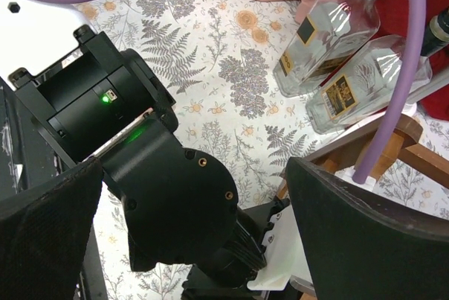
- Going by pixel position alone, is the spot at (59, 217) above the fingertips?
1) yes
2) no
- 2
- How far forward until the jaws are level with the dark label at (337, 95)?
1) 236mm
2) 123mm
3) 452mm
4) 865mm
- 1
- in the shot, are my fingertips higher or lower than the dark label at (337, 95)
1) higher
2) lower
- 2
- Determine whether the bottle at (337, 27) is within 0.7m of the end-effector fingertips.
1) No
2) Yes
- 2
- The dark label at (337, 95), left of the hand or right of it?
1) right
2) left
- 1
